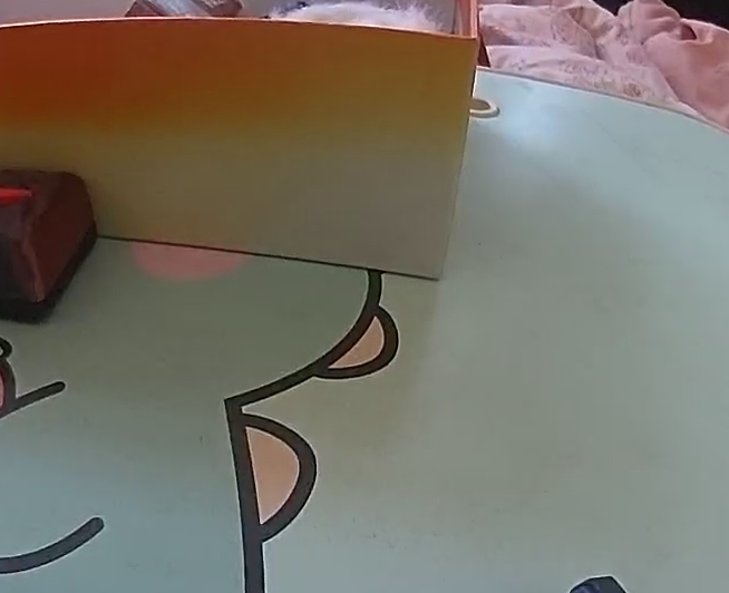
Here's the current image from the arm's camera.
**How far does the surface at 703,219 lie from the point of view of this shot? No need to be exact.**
About 10 in.

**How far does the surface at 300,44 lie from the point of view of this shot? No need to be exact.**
About 6 in.

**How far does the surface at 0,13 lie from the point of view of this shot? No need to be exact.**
About 11 in.

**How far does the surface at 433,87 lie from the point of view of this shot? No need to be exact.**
About 6 in.

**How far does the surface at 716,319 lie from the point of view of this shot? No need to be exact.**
About 8 in.

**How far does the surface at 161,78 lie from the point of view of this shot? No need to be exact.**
About 6 in.

